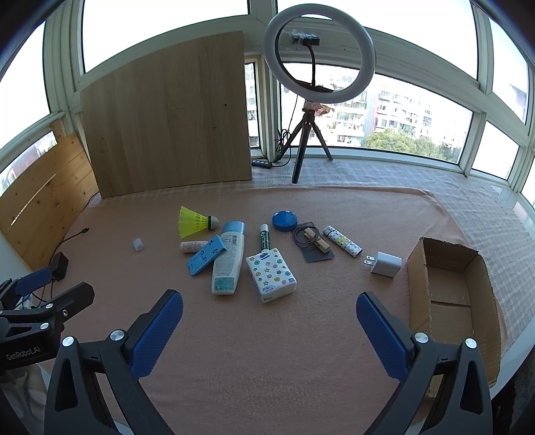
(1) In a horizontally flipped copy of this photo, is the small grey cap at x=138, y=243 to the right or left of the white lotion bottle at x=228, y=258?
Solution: right
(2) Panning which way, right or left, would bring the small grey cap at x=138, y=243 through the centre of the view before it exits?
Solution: left
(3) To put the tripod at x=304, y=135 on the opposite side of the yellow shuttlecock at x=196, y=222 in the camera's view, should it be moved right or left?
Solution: left
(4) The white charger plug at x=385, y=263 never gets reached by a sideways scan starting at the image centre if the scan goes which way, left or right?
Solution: left
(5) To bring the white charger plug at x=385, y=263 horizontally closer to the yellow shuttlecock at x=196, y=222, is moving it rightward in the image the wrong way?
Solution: yes
